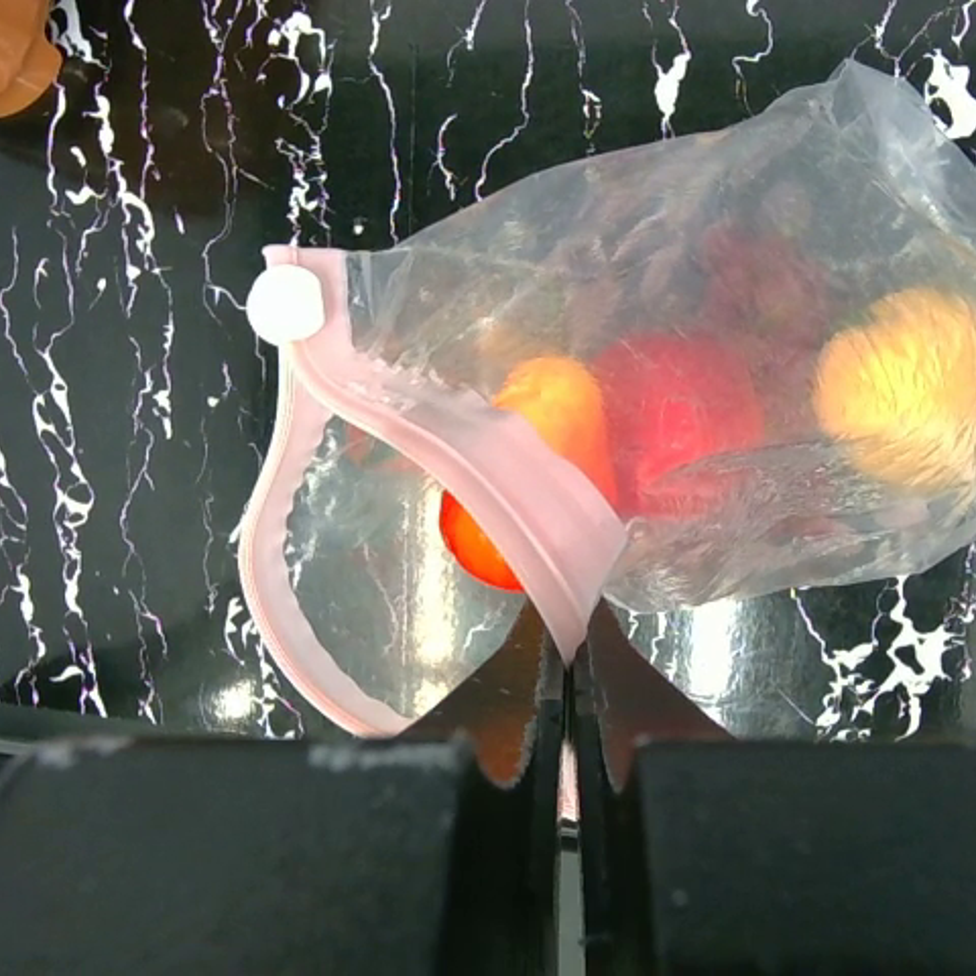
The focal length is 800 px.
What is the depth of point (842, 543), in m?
0.375
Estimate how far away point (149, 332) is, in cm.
43.7
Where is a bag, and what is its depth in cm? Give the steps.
Pixel: (739, 360)
Edges: (558, 167), (697, 602)
Span in pixels = sqrt((697 - 558)^2 + (602 - 167)^2) = 457 px
Actual span ≈ 22.3 cm
Depth = focal length * actual span / span in pixels = 800 * 22.3 / 457 = 39.0 cm
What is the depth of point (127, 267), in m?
0.433
